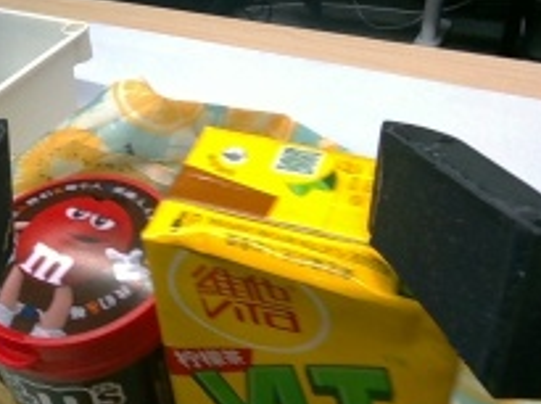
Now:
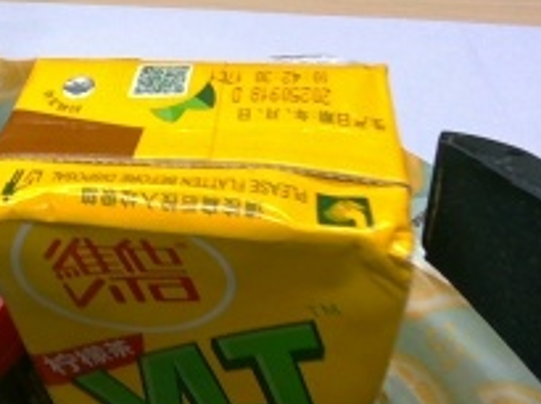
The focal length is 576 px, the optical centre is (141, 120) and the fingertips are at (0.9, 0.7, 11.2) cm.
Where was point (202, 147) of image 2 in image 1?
[319, 219]
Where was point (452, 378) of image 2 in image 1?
out of view
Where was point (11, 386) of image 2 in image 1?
[143, 370]
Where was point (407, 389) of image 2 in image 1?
out of view
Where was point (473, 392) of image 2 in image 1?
out of view
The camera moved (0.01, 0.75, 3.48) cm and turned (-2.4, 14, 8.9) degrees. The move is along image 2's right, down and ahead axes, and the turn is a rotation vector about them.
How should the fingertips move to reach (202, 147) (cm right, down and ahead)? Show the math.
Same point in image 1: (319, 219)
Lens distortion: small
Corrected for the turn = (319, 219) rotated by (2.4, -14, -8.9) degrees = (183, 174)
Parallax in y = 174 − 147 = 27 px
Pixels from centre = 174 − 120 = 54 px
Depth = (focal length × move down − pixels from centre × move ahead) ÷ parallax = (576 × 0.75 − 54 × 3.48) ÷ 27 = (432 − 187.92) ÷ 27 = 244.08 ÷ 27 = 9.0 cm
Right of the camera = (x − centre x) × depth ÷ focal length = (202 − 141) × 9.0 ÷ 576 = 1.0 cm
Down from the camera = (y − centre y) × depth ÷ focal length = (147 − 120) × 9.0 ÷ 576 = 0.4 cm
From the fingertips = (right, down, depth) − fingertips = (1.0, 0.4, 9.0) − (0.9, 0.7, 11.2) = (0.1, -0.3, -2.2) cm
Would the fingertips close on that exact spot? yes
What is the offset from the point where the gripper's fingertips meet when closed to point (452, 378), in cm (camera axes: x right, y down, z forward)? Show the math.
Same point in image 1: out of view, so can't triangulate
Estimated depth ≈ 15.0 cm
Right of the camera = (x − centre x) × depth ÷ focal length = (452 − 141) × 15.0 ÷ 576 = 8.1 cm
Down from the camera = (y − centre y) × depth ÷ focal length = (378 − 120) × 15.0 ÷ 576 = 6.7 cm
From the fingertips = (right, down, depth) − fingertips = (8.1, 6.7, 15.0) − (0.9, 0.7, 11.2) = (7.2, 6.0, 3.8) cm
Would the fingertips close on that exact spot? no
